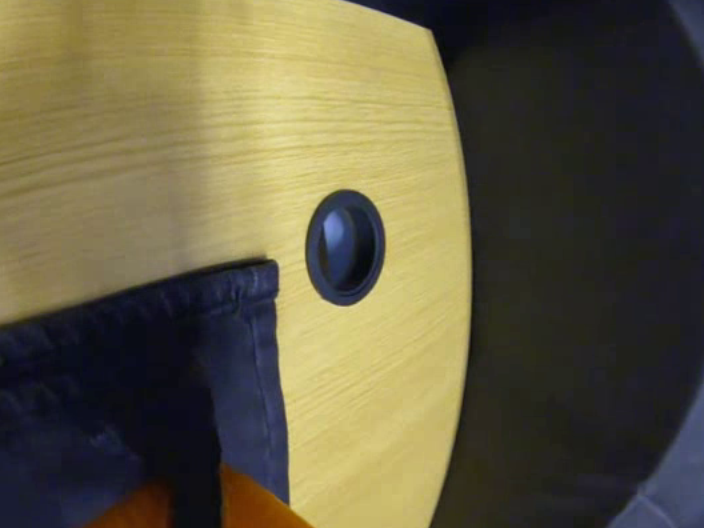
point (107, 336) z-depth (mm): 109
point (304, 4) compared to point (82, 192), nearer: point (82, 192)
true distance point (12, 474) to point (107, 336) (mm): 59
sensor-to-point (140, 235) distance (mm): 125
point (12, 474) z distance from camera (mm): 80
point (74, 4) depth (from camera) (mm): 95
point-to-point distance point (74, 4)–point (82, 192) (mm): 78
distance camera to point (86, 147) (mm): 107
